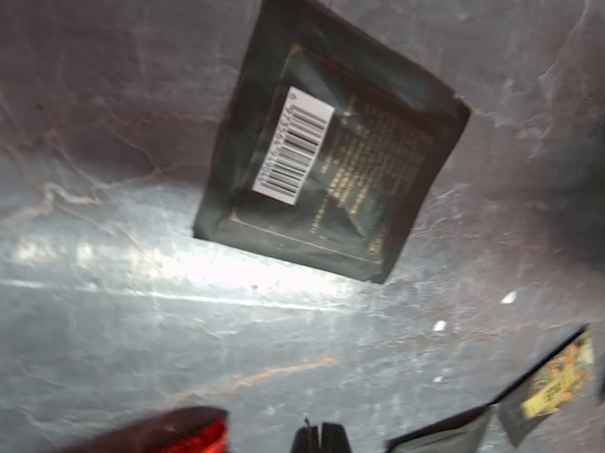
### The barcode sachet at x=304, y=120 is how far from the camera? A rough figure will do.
12 cm

